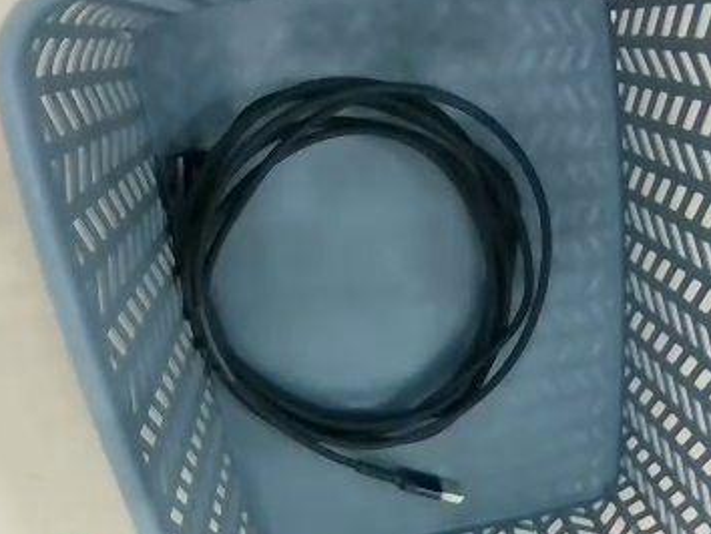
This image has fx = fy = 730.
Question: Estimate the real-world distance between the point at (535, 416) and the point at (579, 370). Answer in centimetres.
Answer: 3.3 centimetres

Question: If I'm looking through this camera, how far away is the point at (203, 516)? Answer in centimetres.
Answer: 27.6 centimetres

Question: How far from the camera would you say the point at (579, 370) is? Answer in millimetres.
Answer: 352 millimetres

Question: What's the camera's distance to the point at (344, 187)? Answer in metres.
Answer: 0.318 metres

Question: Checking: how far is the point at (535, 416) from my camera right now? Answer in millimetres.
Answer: 360 millimetres

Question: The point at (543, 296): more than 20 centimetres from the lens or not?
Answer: Yes

